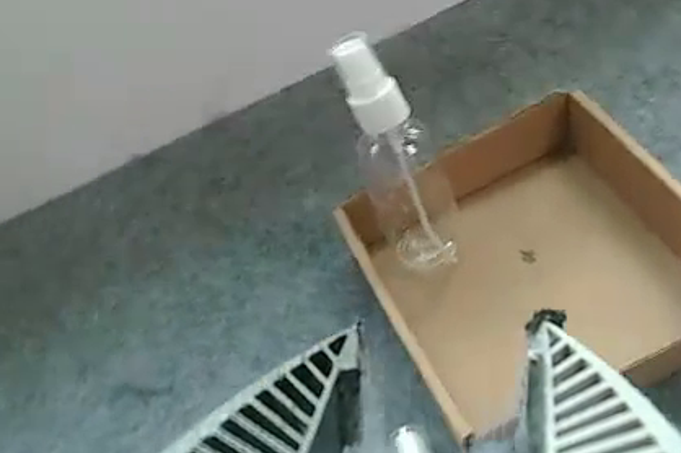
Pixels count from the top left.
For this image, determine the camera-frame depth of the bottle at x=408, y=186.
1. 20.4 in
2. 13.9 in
2. 13.9 in
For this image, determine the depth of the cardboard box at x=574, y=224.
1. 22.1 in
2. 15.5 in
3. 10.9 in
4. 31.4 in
2. 15.5 in
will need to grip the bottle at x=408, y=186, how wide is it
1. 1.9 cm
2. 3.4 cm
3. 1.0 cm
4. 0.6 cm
2. 3.4 cm
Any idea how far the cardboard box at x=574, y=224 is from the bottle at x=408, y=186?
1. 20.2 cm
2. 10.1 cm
2. 10.1 cm
